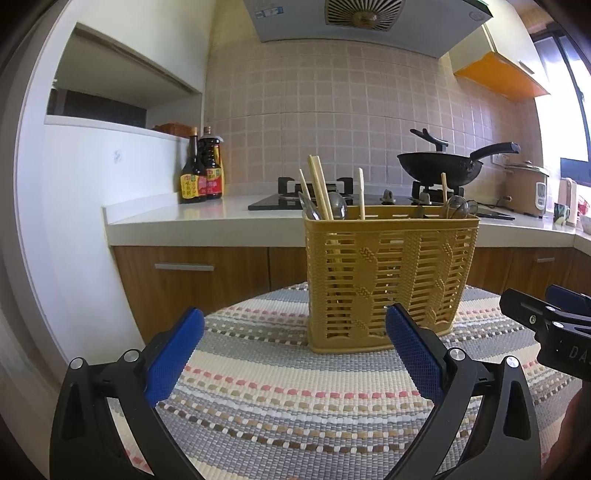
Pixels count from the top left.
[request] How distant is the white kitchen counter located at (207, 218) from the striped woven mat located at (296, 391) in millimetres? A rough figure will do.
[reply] 319 mm
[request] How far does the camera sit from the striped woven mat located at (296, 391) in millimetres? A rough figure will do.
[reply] 177 mm
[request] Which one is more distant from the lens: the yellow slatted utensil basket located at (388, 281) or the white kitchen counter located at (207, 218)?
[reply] the white kitchen counter
